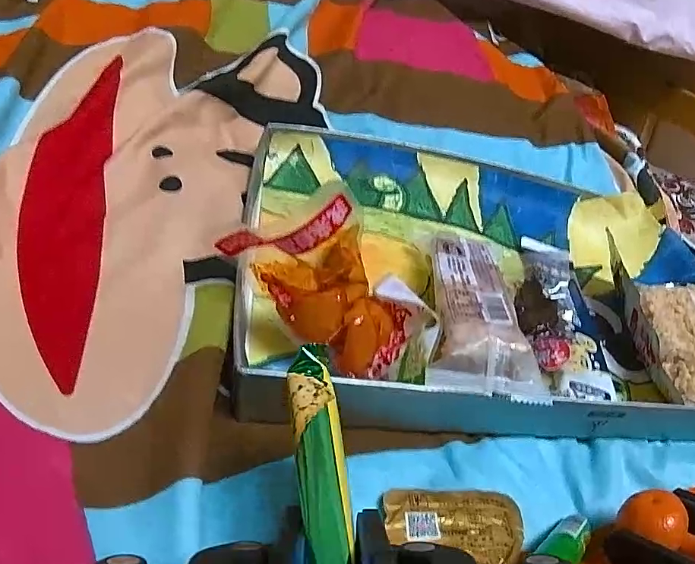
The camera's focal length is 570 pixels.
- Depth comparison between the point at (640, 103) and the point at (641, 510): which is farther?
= point at (640, 103)
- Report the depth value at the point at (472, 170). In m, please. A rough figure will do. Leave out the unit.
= 0.45
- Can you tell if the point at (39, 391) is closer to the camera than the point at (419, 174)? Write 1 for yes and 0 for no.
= 1
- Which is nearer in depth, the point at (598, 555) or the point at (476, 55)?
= point at (598, 555)
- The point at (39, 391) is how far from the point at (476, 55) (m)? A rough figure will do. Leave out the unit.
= 0.52
